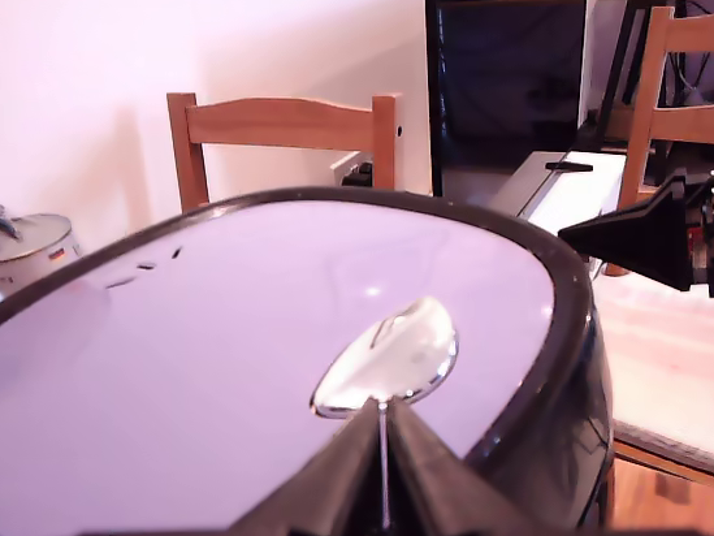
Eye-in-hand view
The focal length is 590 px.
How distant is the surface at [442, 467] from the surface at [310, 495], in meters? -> 0.022 meters
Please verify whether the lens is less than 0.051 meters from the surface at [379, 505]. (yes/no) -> no
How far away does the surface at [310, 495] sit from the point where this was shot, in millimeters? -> 88 millimeters
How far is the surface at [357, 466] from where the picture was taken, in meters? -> 0.097 meters
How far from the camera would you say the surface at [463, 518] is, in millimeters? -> 80 millimeters
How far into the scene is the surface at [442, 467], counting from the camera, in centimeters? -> 9.6 centimeters
